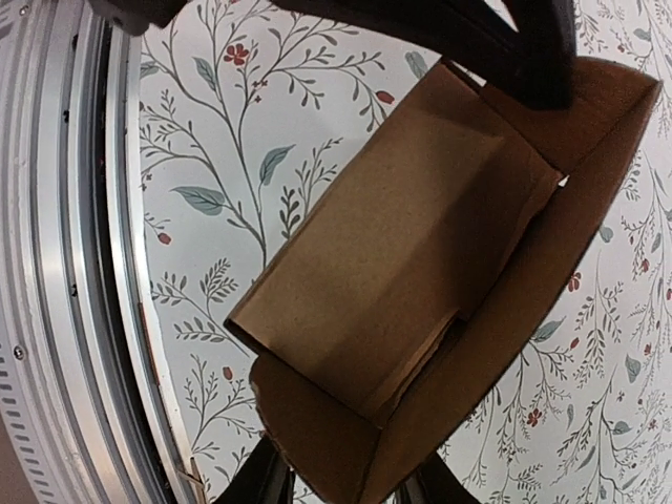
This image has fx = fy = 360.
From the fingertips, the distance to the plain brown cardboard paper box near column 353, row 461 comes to 0.9 cm.
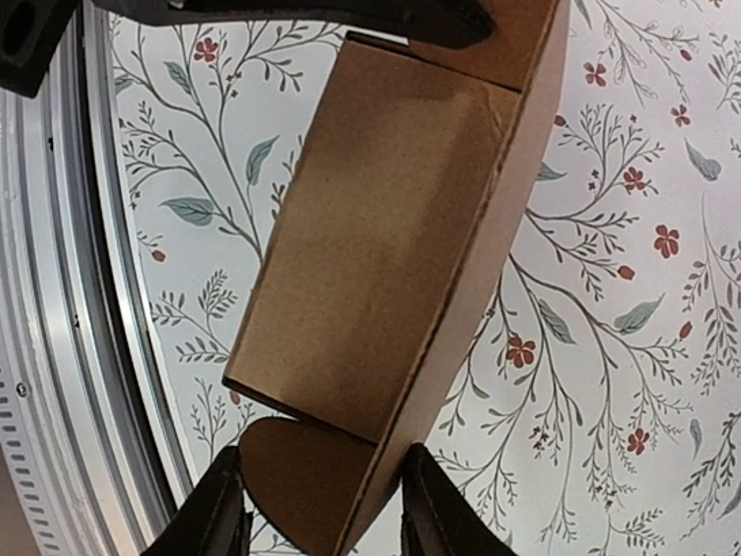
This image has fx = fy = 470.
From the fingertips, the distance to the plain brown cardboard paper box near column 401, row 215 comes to 6.5 cm.
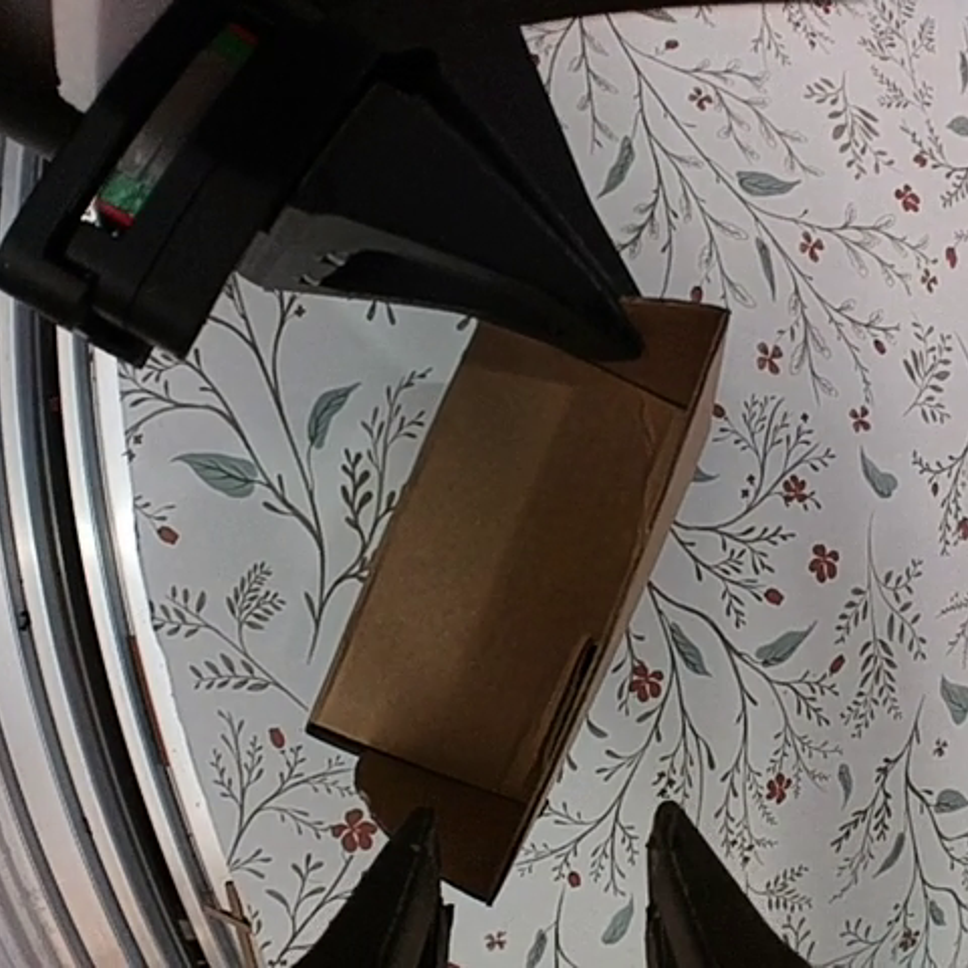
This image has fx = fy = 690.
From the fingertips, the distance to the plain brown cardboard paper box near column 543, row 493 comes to 8.4 cm.
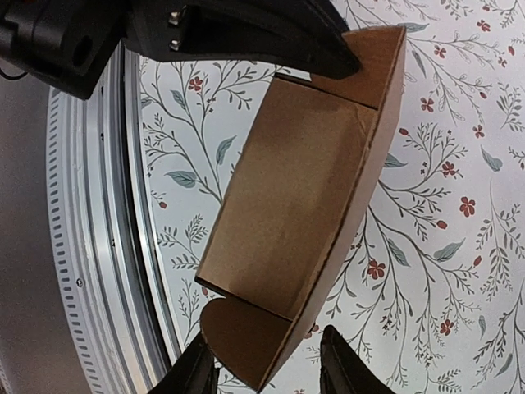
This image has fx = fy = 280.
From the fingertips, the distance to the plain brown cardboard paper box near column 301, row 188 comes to 6.5 cm.
